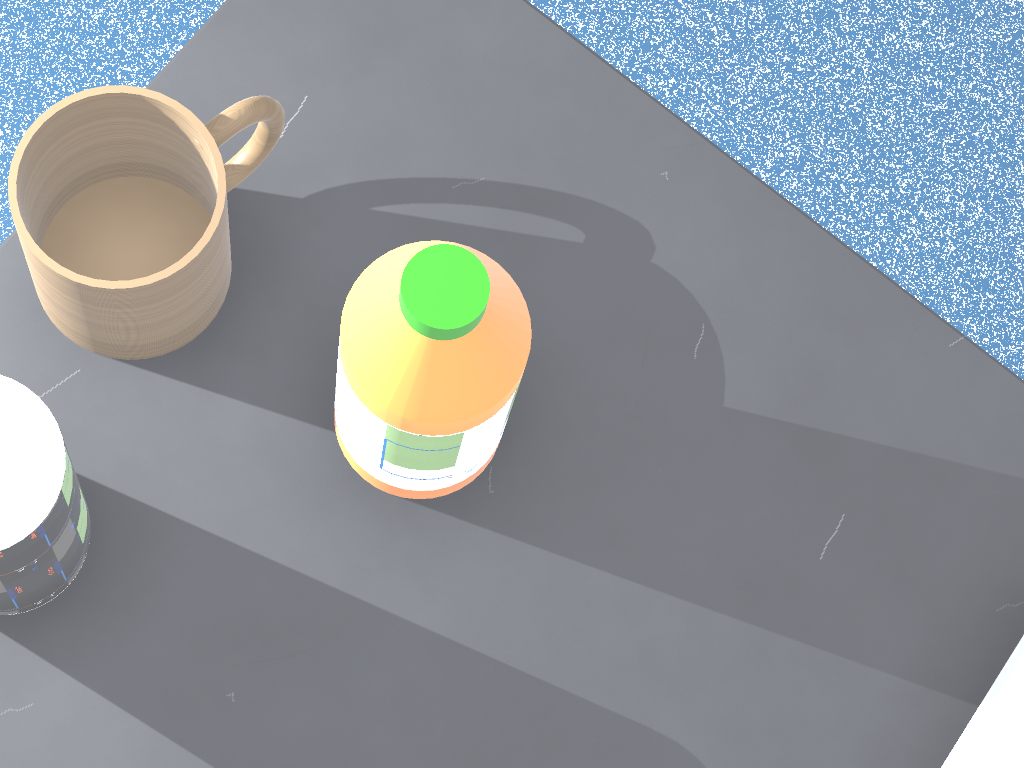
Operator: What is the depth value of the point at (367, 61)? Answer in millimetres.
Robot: 1024 mm.
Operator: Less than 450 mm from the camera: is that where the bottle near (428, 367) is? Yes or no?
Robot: No.
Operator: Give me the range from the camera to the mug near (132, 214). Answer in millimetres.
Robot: 993 mm.
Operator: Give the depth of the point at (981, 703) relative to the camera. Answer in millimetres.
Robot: 973 mm.
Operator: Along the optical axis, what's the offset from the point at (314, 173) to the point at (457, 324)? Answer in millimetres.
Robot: -192 mm.
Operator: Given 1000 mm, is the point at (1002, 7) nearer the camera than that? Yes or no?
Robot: No.
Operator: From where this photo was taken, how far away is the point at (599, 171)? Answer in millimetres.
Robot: 1020 mm.
